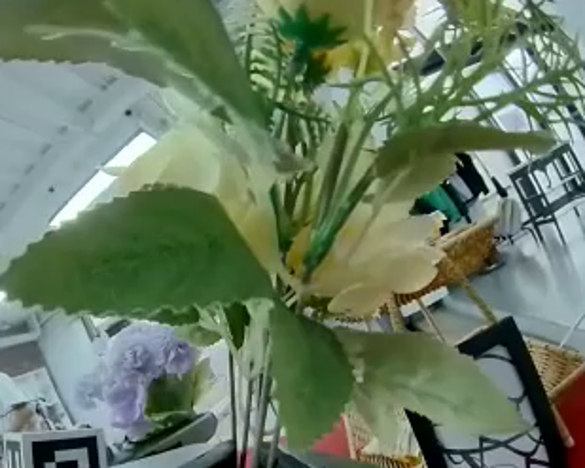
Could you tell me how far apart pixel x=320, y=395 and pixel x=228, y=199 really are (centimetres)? 7.0
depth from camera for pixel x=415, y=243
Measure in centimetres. 11.2
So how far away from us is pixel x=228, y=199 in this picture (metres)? 0.096
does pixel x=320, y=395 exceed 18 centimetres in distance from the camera No
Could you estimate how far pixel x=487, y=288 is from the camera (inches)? 107.2
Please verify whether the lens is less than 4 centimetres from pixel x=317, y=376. No
